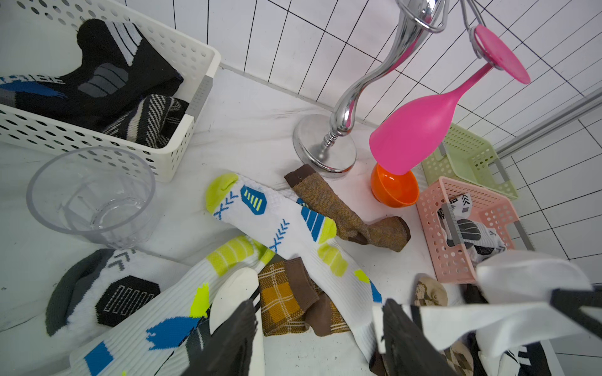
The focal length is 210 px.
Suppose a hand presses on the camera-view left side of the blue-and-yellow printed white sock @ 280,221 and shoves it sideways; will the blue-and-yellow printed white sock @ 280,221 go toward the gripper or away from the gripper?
Toward the gripper.

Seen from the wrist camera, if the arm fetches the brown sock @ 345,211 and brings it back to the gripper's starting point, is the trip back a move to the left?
Yes.

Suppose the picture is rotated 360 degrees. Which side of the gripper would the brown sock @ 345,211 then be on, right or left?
Right.

